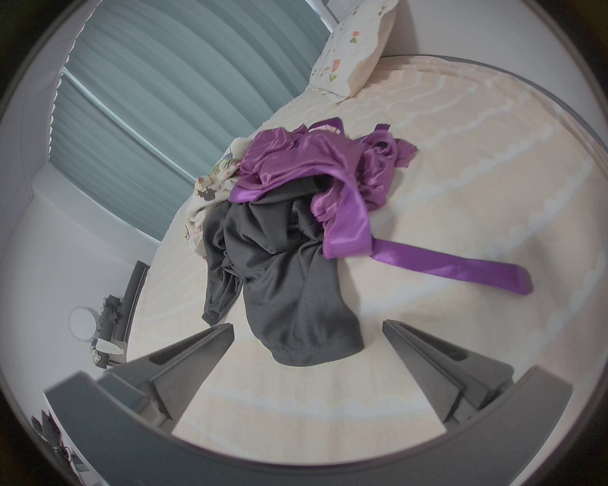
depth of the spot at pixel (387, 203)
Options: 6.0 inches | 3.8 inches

6.0 inches

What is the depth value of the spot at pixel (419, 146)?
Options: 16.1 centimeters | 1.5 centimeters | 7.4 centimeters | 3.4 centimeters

16.1 centimeters

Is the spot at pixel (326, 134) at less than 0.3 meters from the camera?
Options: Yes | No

Yes

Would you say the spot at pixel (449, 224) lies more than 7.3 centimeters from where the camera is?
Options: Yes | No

Yes

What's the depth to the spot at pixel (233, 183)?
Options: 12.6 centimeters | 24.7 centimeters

24.7 centimeters

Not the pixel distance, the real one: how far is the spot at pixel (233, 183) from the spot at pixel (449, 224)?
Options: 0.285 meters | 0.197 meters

0.285 meters

